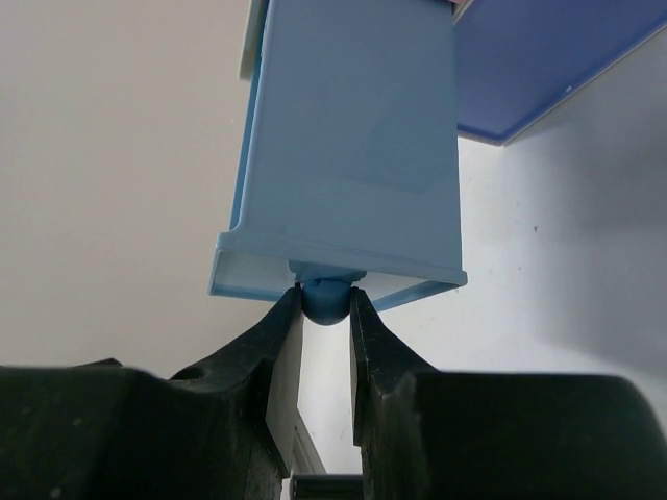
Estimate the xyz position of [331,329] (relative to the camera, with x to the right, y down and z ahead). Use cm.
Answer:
(-1.4, 10.7, 53.1)

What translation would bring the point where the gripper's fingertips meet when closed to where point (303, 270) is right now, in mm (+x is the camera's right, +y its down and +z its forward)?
(-6, -12, -26)

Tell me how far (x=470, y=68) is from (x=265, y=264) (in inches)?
5.68

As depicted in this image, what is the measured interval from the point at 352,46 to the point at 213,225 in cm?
62.3

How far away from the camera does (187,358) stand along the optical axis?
703 millimetres

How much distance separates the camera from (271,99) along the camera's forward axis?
0.387 feet

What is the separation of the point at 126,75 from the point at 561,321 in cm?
74.1

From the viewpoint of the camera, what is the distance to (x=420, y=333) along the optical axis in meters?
0.313

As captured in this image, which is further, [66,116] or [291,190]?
[66,116]

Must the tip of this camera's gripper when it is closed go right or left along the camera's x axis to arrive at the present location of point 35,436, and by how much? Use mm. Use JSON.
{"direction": "left", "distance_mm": 17}

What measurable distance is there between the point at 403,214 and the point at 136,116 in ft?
2.280

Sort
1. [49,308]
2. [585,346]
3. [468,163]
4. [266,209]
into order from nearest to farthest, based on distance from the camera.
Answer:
[266,209] < [585,346] < [468,163] < [49,308]

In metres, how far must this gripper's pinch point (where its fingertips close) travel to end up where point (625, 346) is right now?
0.118

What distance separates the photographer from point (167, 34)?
0.690 meters

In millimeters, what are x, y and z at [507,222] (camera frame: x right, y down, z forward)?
(96, -14, 238)

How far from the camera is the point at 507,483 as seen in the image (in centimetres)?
2.9

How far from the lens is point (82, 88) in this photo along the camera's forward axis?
65.6 cm

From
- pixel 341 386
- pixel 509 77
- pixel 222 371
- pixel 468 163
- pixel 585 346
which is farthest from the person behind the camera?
pixel 341 386

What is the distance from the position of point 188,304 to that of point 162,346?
0.268ft

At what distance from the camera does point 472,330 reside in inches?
9.92

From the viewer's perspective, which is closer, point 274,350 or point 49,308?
point 274,350

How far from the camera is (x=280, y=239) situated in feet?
0.356

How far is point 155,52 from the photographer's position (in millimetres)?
685

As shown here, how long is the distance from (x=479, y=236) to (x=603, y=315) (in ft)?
0.333

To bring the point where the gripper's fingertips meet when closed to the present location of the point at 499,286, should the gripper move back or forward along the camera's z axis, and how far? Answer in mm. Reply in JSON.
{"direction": "forward", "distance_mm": 86}

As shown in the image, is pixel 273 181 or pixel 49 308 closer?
pixel 273 181

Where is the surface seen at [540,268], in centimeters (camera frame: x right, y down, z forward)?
(10.1, 1.1, 20.8)
